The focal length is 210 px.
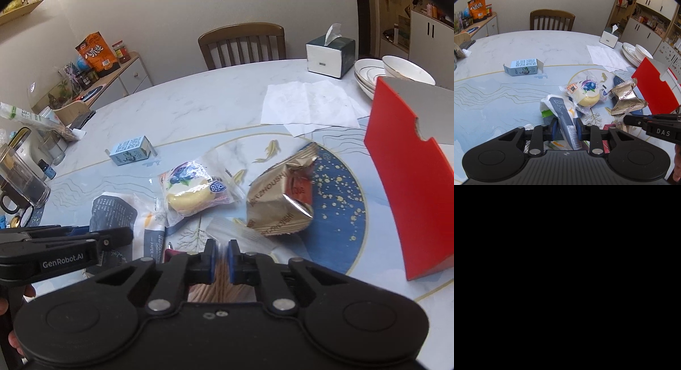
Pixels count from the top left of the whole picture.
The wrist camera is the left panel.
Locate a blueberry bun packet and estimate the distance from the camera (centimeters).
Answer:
[193,191], 22.1 centimeters

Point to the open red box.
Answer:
(406,185)

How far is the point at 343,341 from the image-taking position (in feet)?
0.122

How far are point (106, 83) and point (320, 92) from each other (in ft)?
2.764

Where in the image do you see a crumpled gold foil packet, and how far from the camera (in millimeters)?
(277, 205), 176 millimeters

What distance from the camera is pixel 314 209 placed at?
0.218m

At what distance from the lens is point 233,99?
392 mm

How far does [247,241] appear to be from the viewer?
0.707 ft

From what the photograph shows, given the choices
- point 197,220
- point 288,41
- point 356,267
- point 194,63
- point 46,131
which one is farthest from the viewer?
point 194,63

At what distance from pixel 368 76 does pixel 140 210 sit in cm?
45.3

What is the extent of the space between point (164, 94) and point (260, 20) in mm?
793

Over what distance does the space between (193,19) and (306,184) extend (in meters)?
1.120

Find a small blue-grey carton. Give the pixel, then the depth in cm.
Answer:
[130,150], 32.6 cm

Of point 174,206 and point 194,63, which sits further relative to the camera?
point 194,63

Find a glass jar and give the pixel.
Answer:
(22, 179)

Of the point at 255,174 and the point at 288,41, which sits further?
the point at 288,41

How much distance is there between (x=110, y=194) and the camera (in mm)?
220

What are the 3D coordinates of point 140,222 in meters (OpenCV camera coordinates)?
(-0.095, 0.032, 0.230)

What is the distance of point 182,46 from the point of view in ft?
3.109

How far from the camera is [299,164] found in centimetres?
18.7

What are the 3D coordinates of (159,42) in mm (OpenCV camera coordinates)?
(-348, -842, 913)

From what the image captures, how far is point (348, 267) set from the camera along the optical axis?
172 mm
